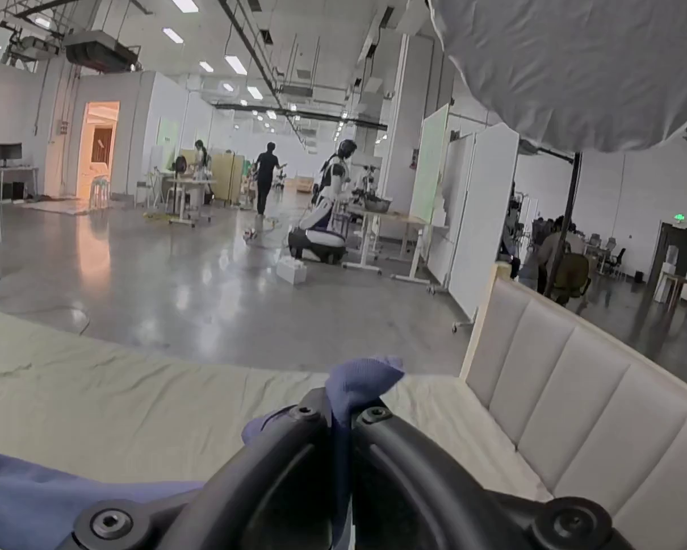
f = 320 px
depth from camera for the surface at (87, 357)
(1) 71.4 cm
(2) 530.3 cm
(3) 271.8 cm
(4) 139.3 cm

1

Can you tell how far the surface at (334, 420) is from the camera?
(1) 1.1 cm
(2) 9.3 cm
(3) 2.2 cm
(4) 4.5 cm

2

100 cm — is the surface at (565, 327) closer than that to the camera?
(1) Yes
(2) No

1

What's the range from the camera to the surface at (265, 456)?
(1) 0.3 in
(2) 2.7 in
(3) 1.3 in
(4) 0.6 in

2

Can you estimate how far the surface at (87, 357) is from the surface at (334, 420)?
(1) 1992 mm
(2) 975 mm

2

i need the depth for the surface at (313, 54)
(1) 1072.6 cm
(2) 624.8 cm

2

